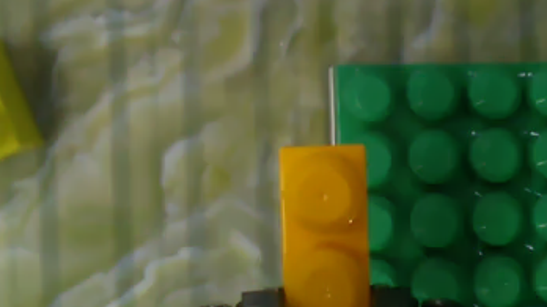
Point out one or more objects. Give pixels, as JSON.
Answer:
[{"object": "orange brick", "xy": [323, 230]}]

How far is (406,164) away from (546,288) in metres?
0.09

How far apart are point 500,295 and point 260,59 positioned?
0.18 m

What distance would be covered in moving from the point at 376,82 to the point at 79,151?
17.5 centimetres

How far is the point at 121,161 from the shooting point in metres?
0.41

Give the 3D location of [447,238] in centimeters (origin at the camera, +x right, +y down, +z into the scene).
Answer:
(8.6, 4.2, 35.0)

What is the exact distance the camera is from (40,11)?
406 mm

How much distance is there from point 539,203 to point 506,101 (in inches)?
2.15

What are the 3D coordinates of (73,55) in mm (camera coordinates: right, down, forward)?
(-111, -55, 407)

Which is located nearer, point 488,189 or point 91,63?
point 488,189

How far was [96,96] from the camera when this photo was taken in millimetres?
408

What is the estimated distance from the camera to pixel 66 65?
0.41 metres

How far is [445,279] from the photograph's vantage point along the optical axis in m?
0.35

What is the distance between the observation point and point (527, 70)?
13.93 inches

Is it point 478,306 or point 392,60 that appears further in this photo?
point 392,60

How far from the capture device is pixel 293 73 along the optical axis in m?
0.41

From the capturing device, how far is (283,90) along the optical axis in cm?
40.8
